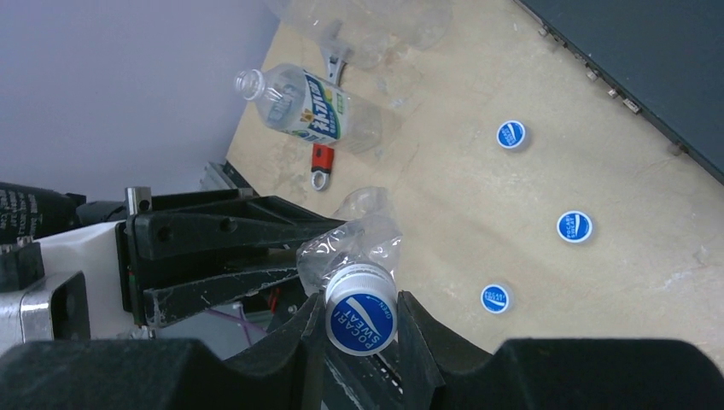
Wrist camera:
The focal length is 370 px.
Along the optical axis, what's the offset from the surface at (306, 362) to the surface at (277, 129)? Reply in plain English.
I'd say 33.7 cm.
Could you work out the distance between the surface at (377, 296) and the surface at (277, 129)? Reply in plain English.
Estimated: 31.7 cm.
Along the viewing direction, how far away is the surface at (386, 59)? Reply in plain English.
50.3 cm, roughly.
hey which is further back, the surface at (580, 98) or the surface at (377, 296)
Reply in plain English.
Looks like the surface at (580, 98).
